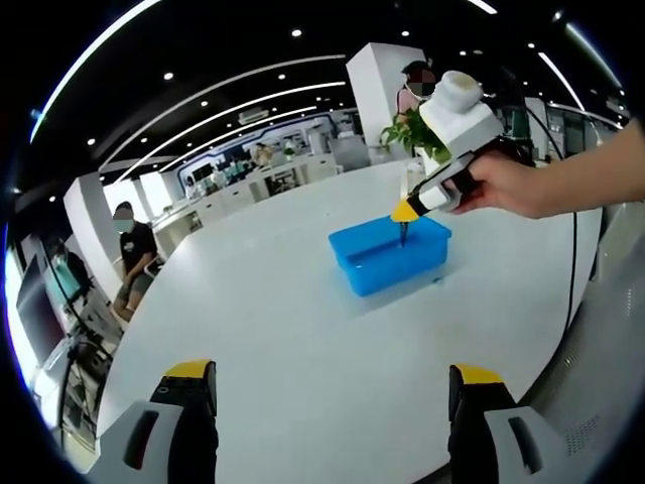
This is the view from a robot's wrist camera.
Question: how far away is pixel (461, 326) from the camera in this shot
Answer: about 21.2 cm

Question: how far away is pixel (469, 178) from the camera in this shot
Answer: about 17.1 cm

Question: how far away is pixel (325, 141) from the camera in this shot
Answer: about 281.2 cm

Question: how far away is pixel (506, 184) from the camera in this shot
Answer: about 14.5 cm

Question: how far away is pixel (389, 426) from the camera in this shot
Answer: about 14.6 cm

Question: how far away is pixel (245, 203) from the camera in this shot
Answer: about 239.4 cm

